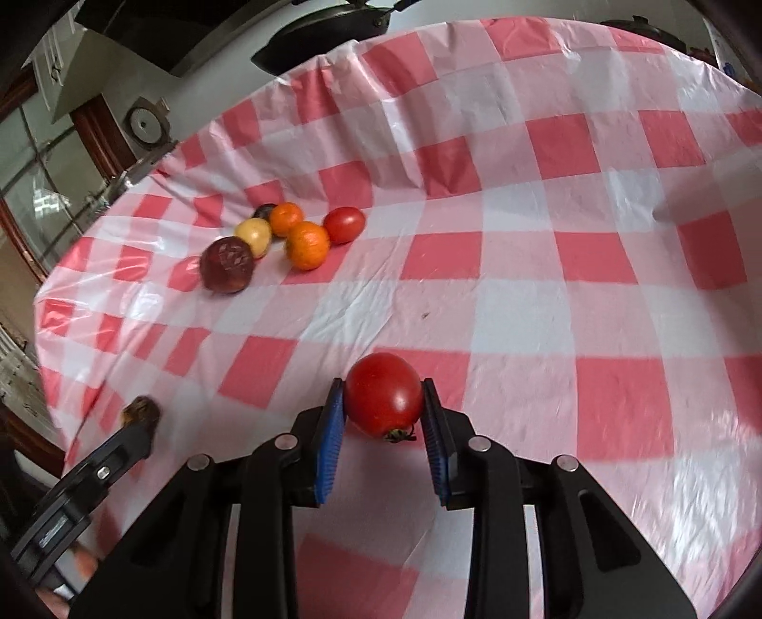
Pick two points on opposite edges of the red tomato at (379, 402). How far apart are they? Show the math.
Physical span ≈ 3.2 cm
Endpoints: (366, 433), (400, 358)
Apparent span = √((400 - 366)² + (433 - 358)²) = 82 px
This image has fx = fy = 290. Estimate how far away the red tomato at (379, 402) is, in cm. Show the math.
Distance = focal length × physical span / apparent span = 290 × 3.2 / 82 = 11.3 cm
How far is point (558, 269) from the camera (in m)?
0.162
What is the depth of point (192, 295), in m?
0.307
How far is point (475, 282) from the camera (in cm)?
17.8
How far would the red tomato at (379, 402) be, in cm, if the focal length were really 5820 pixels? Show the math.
Distance = focal length × physical span / apparent span = 5820 × 3.2 / 82 = 227.1 cm
